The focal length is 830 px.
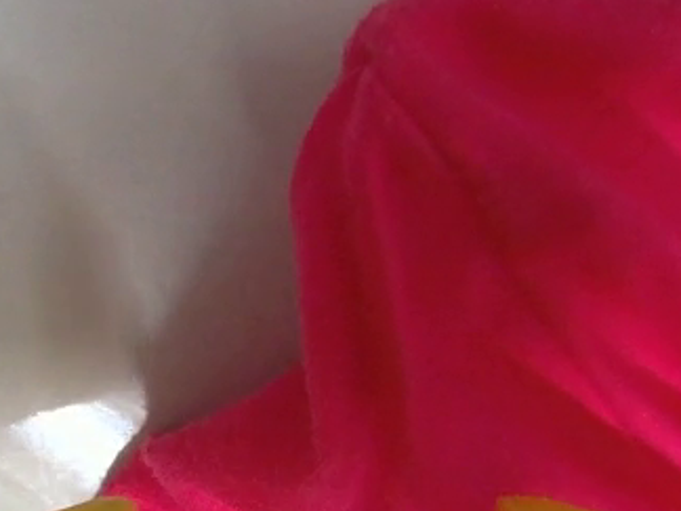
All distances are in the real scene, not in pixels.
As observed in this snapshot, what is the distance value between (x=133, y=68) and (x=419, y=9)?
0.034 m

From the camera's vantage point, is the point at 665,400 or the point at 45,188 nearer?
the point at 45,188

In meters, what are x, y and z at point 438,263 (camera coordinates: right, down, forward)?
(0.012, 0.001, 0.107)

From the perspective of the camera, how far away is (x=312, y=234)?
4.10 inches

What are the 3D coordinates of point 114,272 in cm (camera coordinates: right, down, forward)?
(-2.8, 0.2, 10.3)

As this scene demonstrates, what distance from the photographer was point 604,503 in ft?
0.384

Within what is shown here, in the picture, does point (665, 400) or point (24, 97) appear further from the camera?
point (665, 400)

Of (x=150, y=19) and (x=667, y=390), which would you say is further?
(x=667, y=390)

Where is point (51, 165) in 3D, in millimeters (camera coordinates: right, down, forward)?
(-34, -11, 96)

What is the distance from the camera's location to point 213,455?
109 millimetres

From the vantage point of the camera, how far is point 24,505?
11.2 cm

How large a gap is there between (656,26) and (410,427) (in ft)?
0.191

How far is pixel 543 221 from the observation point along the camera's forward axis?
0.107 meters

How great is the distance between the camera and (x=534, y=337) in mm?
112

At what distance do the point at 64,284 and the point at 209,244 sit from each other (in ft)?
0.061

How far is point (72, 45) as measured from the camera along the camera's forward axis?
0.301 feet

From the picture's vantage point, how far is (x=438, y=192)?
0.105 metres

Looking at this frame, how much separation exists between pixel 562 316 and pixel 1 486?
3.10 inches

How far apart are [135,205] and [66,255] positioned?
1.1cm

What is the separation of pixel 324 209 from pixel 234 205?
1.1 centimetres

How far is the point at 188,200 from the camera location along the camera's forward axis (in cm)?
10.2
